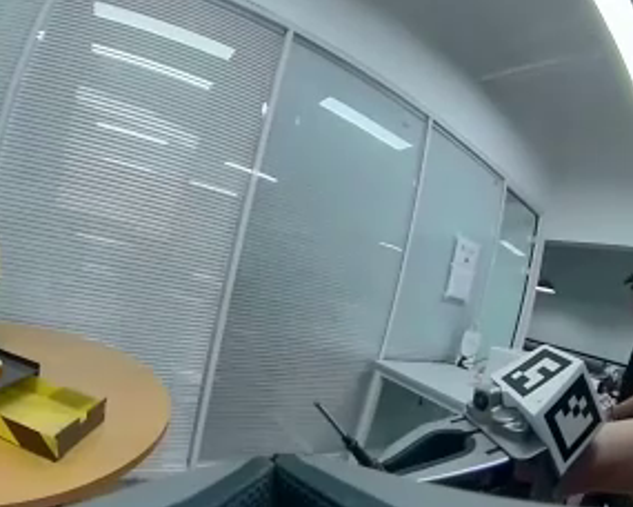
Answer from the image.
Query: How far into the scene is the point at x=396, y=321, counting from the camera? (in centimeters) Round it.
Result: 216 cm
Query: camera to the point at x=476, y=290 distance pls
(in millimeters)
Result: 2677 mm
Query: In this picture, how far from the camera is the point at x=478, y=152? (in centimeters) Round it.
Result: 254 cm
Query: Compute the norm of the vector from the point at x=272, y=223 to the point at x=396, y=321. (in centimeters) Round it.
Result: 109 cm
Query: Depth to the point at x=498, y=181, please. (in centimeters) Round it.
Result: 277 cm
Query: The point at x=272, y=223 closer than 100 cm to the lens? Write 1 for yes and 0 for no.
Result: 0
